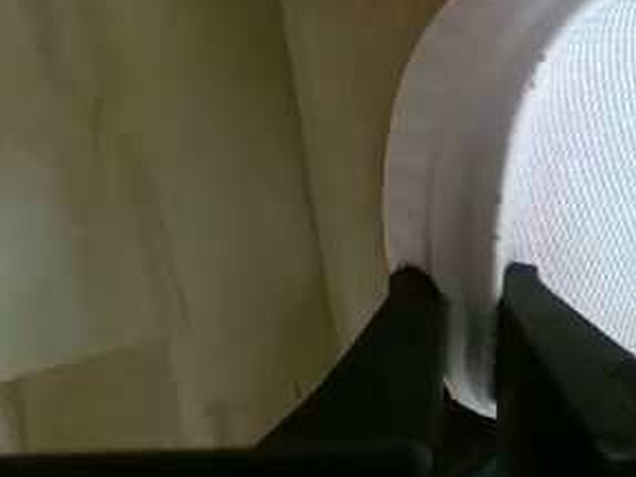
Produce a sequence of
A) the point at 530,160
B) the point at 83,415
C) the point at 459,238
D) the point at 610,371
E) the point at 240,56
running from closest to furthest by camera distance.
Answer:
the point at 610,371
the point at 459,238
the point at 530,160
the point at 240,56
the point at 83,415

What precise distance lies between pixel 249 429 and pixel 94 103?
0.302 ft

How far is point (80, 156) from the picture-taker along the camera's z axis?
6.24 inches

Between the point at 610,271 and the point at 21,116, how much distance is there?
0.12 metres

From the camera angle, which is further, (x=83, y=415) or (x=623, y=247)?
(x=83, y=415)

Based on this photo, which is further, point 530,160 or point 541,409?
point 530,160

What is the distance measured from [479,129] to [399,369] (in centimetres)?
4.6

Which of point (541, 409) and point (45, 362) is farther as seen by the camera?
point (45, 362)

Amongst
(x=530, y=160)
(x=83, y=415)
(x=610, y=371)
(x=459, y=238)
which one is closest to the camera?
(x=610, y=371)

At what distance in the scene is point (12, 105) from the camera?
15.1 centimetres

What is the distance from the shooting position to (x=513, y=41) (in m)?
0.11

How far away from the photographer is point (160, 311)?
17.6 cm

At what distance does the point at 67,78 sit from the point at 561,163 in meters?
0.10

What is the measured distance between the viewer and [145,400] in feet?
0.60

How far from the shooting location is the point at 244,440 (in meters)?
0.20

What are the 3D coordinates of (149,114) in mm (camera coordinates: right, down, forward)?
(-36, -27, 159)

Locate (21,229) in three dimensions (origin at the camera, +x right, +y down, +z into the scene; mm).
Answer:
(-62, -2, 161)

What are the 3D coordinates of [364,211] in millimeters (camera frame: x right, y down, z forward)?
(12, -6, 172)

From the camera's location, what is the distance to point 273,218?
0.17m

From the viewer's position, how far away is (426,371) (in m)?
0.07

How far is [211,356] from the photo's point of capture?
7.24 inches

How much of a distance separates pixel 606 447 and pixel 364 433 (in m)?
0.02

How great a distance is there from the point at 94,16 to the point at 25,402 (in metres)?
0.09
